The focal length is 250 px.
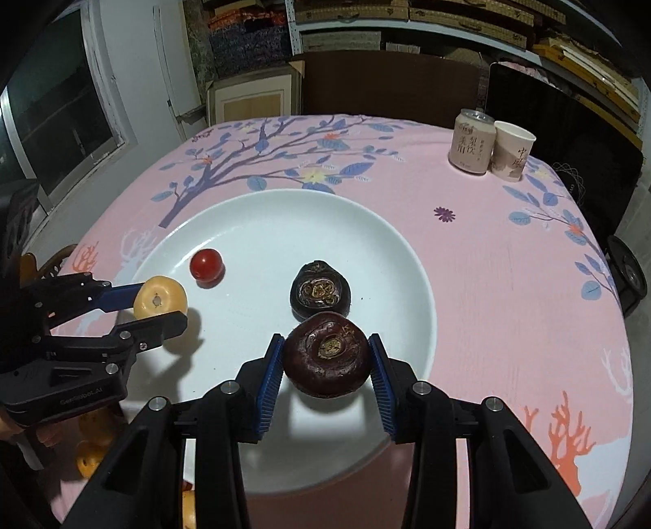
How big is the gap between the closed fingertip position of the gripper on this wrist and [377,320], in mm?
60

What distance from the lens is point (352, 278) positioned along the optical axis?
0.670 ft

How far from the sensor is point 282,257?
0.737 feet

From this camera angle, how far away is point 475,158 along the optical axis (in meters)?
0.287

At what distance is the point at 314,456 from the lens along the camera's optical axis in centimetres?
11.9

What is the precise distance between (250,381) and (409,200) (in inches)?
10.33

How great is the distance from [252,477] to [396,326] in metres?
0.138

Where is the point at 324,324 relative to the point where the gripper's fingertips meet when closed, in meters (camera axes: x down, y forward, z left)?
(-0.014, -0.012, 0.003)

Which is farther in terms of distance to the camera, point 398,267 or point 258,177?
point 258,177

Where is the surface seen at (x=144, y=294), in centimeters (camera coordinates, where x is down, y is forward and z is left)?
(1.2, 14.3, 13.0)

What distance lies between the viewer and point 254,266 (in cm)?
22.1

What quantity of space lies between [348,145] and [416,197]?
0.165 meters

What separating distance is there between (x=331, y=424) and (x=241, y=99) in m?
1.514

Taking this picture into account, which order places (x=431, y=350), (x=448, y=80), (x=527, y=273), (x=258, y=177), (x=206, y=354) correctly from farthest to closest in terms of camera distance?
(x=448, y=80), (x=258, y=177), (x=527, y=273), (x=206, y=354), (x=431, y=350)

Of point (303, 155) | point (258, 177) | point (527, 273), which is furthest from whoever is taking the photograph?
point (303, 155)

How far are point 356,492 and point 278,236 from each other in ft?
0.733

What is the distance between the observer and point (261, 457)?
0.124 meters

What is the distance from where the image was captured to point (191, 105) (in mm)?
1100

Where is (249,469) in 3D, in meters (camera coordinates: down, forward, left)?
(0.117, 0.114, 0.048)

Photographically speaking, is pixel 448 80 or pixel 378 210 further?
pixel 448 80

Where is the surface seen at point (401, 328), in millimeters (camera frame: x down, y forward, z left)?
(35, 164, -51)

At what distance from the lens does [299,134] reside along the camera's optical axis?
1.371 feet

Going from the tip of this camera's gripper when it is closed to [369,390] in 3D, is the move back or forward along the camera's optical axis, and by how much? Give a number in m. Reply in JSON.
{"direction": "forward", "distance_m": 0.019}

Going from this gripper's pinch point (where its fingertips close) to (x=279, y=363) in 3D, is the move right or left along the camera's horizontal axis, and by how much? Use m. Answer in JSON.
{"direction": "left", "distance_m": 0.022}

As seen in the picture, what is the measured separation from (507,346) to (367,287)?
129mm

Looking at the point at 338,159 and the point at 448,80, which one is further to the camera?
the point at 448,80

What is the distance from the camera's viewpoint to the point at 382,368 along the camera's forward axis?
3.60 inches
